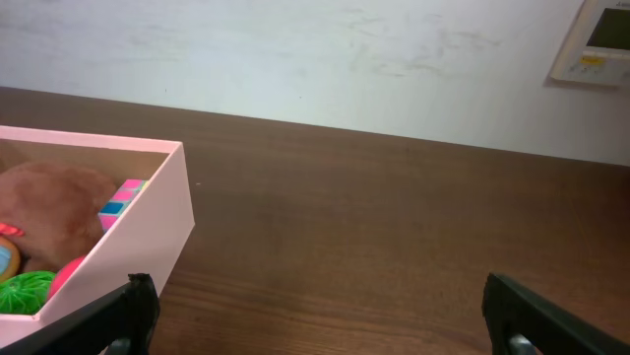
the brown plush toy lateral position vs fingertips: Left 22.5 centimetres
the green ball lateral offset: Left 21.8 centimetres
the coloured puzzle cube L/R: Left
